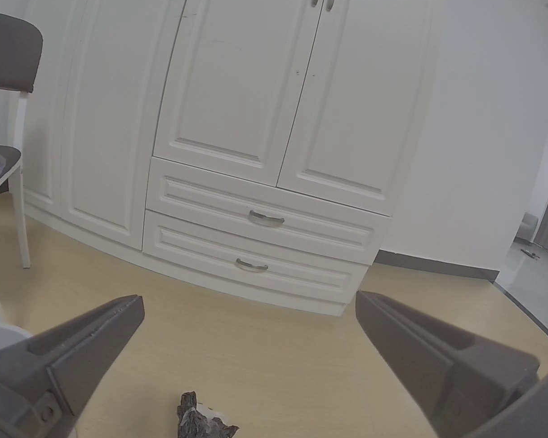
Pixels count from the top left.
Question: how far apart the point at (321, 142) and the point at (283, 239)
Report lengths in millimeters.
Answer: Roughly 320 mm.

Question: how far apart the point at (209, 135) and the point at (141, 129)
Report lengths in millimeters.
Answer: Roughly 224 mm.

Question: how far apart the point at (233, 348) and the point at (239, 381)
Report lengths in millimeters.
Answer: Roughly 109 mm.

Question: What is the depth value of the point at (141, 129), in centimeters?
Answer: It's 60.9 cm away.

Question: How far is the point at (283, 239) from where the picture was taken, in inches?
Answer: That's 29.6 in.

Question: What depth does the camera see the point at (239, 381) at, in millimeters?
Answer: It's roughly 556 mm from the lens.

